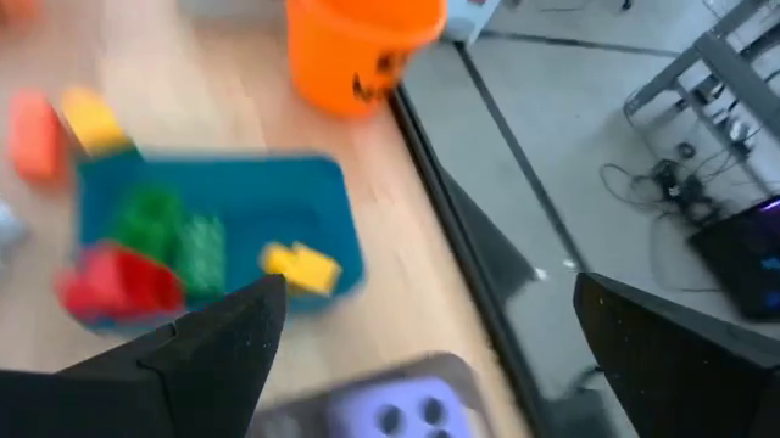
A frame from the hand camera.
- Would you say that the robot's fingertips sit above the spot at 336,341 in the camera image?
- Yes
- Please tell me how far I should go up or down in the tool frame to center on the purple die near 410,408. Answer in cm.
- Down: 14 cm
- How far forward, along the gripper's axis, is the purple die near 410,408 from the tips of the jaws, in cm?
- About 9 cm
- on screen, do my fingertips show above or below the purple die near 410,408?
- Above
